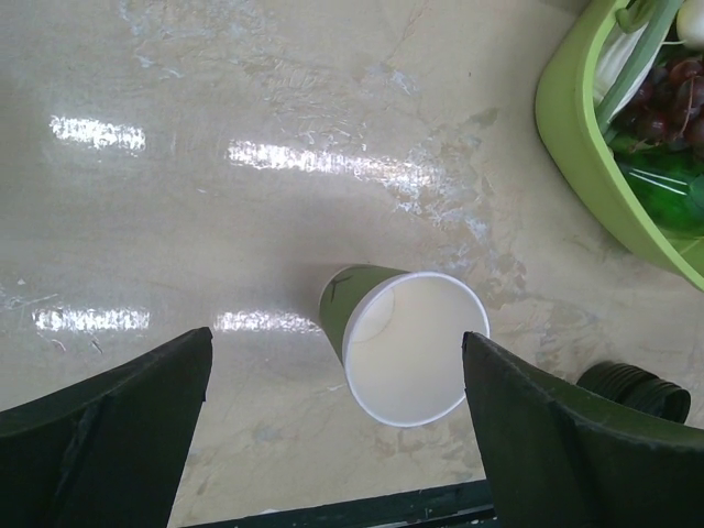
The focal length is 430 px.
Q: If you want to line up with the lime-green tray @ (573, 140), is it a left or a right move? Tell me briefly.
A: Right!
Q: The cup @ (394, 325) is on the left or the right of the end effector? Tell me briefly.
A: Right for the cup @ (394, 325).
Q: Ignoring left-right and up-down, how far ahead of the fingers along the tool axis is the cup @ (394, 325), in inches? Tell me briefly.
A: Around 4.4 inches forward.
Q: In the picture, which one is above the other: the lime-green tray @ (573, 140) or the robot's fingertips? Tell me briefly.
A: In the picture, the lime-green tray @ (573, 140) is above the robot's fingertips.
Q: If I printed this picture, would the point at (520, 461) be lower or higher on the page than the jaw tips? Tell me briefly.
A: In the picture, the point at (520, 461) appears lower than the jaw tips.
